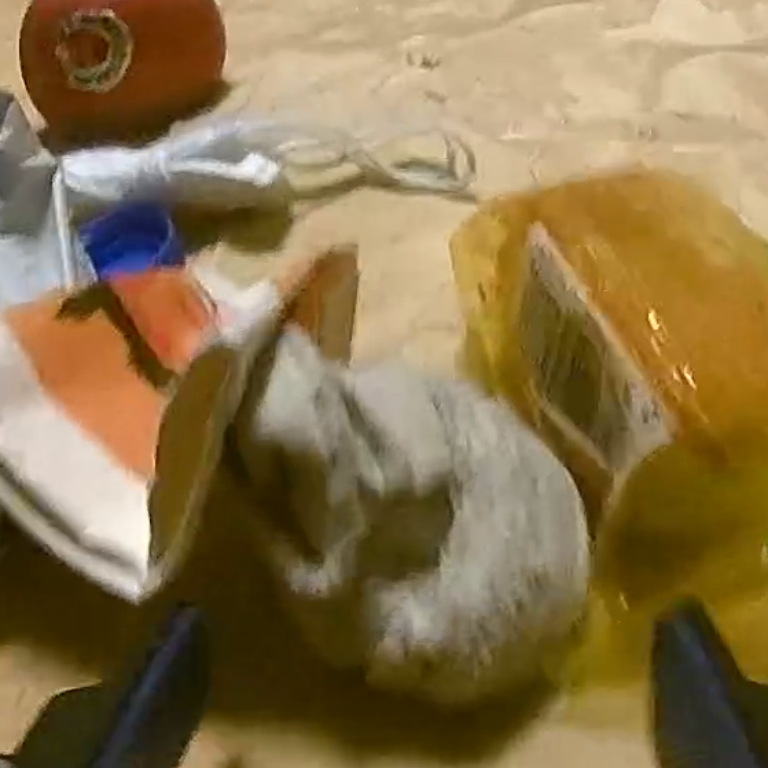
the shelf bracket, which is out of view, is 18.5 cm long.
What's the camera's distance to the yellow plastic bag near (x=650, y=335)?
12.1 centimetres
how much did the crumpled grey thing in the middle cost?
can't tell from a photo
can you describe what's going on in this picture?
a gripper with two dark fingers is reaching over a pale, wrinkled surface with a jumble of items on it. there's a crumpled grey wad in the middle, a shiny see-through yellow package on the right and an orange and white item on the left. behind them are a white bundle with a cord, something blue and a rounded reddish-brown object.
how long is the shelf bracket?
the shelf bracket is 18.5 cm long.
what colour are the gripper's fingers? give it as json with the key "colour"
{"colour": "black"}
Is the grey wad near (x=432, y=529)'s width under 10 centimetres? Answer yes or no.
yes
